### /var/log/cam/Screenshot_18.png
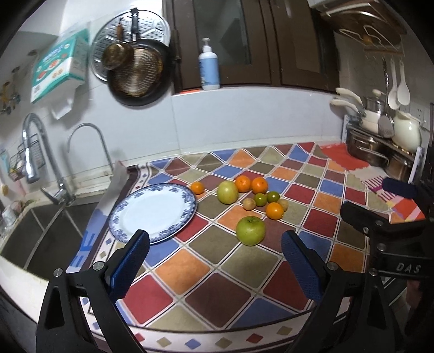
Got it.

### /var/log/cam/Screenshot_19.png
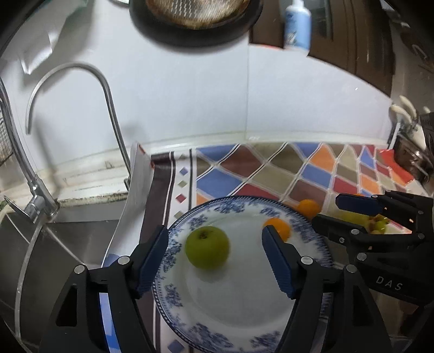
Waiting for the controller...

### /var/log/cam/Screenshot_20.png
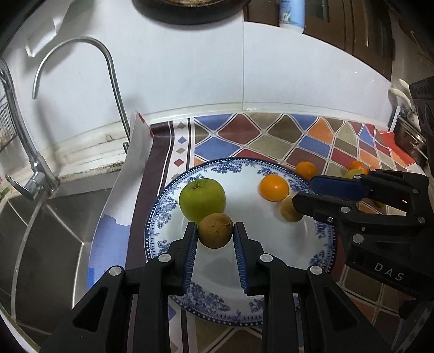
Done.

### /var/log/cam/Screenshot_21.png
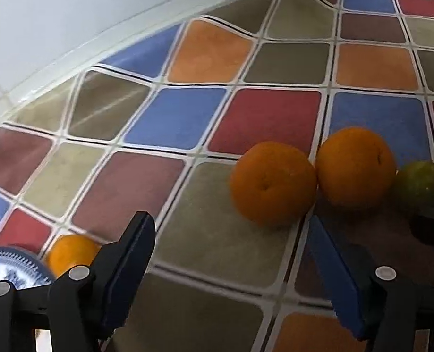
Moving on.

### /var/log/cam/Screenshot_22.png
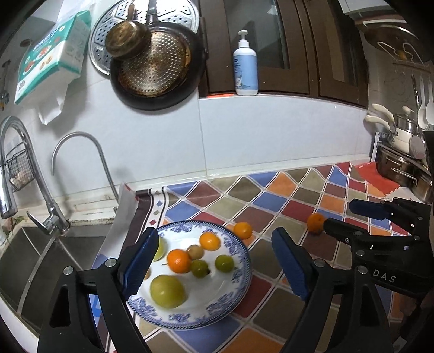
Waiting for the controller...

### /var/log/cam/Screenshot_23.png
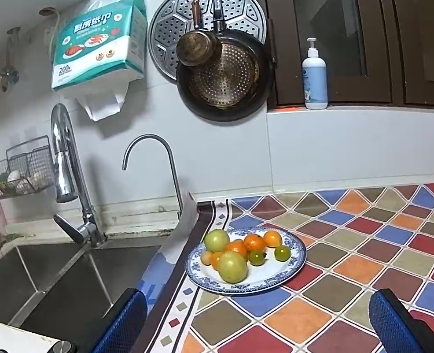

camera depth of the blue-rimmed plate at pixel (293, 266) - 415 mm
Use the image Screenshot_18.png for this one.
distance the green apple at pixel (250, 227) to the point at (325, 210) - 200 mm
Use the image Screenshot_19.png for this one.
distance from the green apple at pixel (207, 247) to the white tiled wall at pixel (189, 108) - 250 mm
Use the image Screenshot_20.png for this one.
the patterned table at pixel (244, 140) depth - 323 mm
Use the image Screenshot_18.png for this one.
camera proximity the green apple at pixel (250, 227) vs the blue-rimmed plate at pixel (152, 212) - the green apple
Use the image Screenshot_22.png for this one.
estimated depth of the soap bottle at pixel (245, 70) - 341 mm
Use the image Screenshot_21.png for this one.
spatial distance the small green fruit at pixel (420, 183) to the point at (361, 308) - 80 mm
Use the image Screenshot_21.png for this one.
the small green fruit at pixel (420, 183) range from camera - 112 mm
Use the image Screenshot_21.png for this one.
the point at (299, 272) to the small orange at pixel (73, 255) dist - 115 mm
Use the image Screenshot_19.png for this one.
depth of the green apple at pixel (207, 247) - 158 mm
